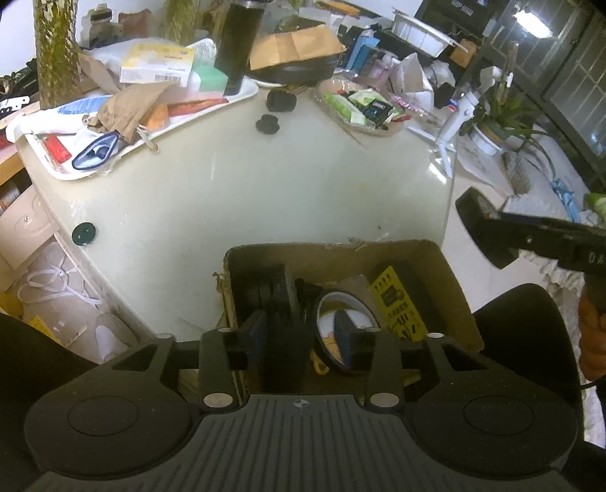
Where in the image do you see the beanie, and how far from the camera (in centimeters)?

Beanie not found

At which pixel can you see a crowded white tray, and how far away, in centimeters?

[68, 174], 25.1 centimetres

